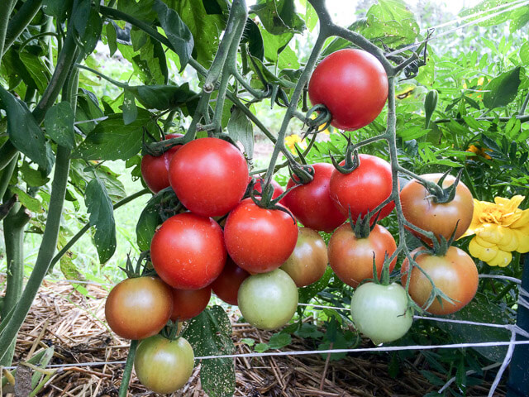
The green unripe tomato seen at x=268, y=299 is roughly 3.5 centimetres across.
The object referred to as the green leaf seen at x=101, y=218 is roughly 5.7 centimetres long.
Depth-wise, of the green leaf seen at x=101, y=218 and the ripe red tomato seen at x=350, y=88, the nearer is the ripe red tomato.
